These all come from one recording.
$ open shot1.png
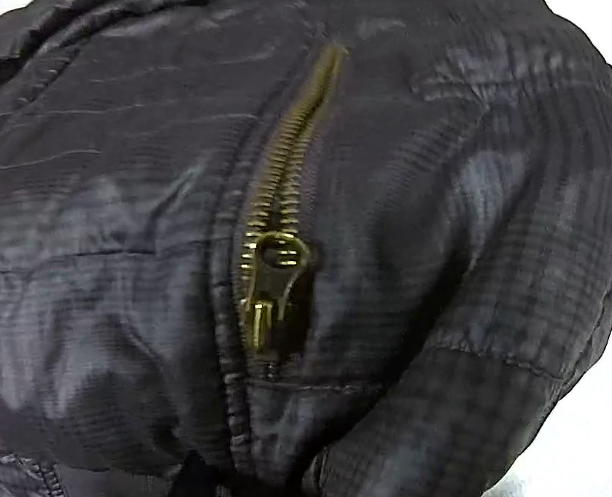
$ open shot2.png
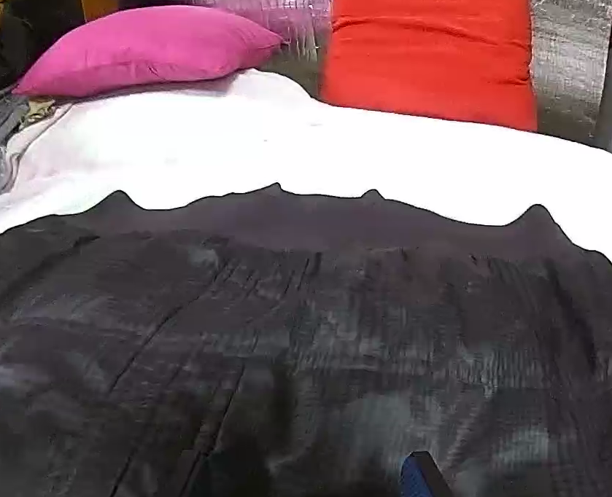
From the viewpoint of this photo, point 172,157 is 602 mm away.
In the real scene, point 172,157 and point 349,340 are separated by 500 mm, point to point.
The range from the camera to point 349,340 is 177 mm.
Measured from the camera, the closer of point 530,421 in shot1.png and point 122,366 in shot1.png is point 530,421 in shot1.png.
